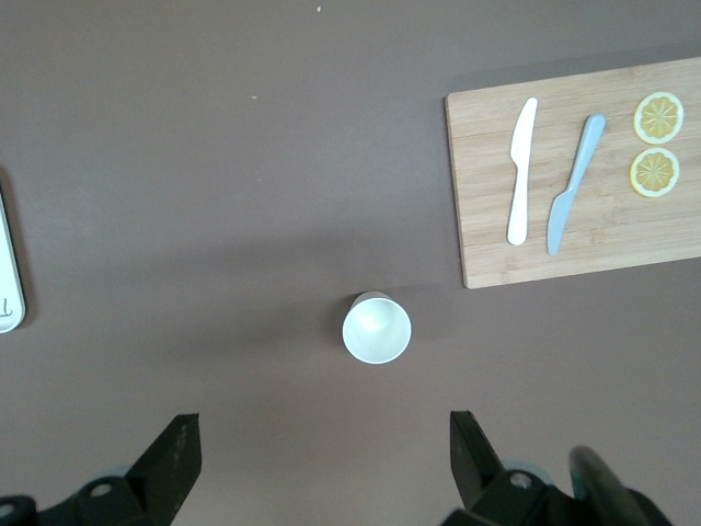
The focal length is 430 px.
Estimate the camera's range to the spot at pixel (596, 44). About 50.0 cm.
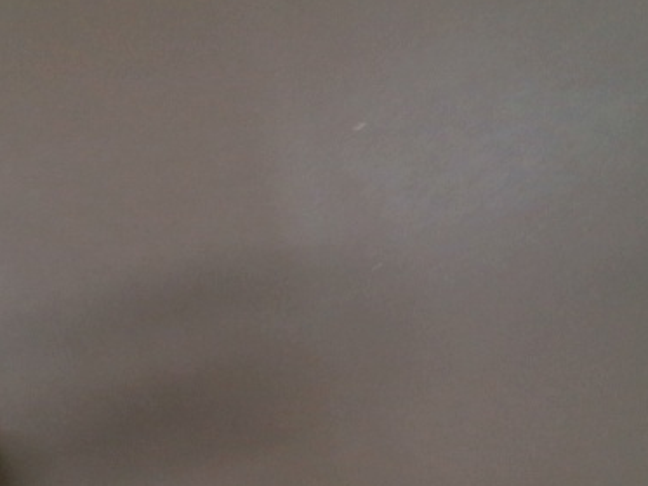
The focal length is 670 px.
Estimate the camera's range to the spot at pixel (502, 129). About 48.2 cm.
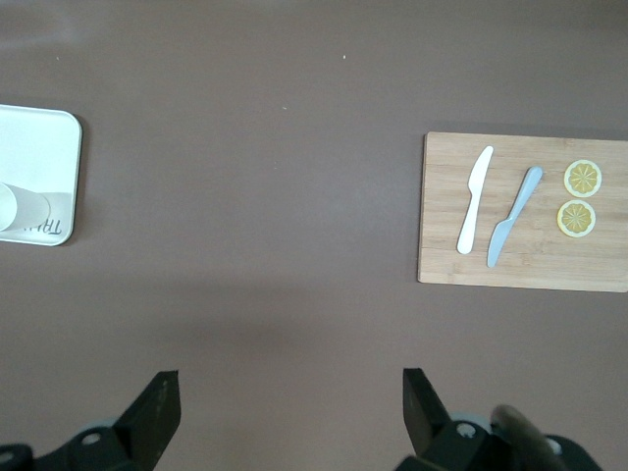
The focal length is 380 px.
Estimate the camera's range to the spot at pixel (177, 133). About 61.7 cm.
